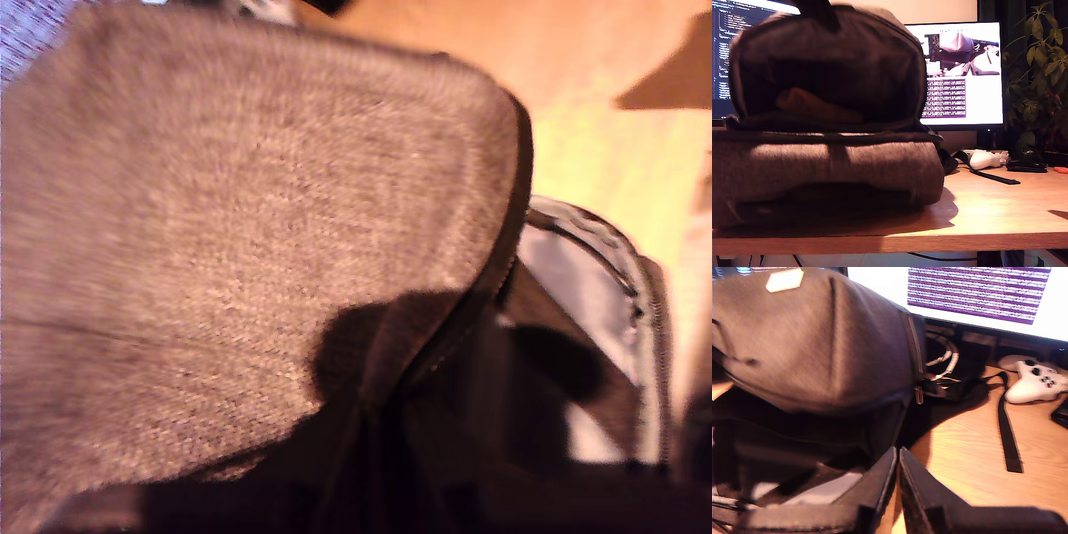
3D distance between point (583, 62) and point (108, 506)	18.3 inches
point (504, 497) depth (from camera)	2.2 inches
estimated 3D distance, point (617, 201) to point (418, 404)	12.4 inches
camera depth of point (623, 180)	14.4 inches
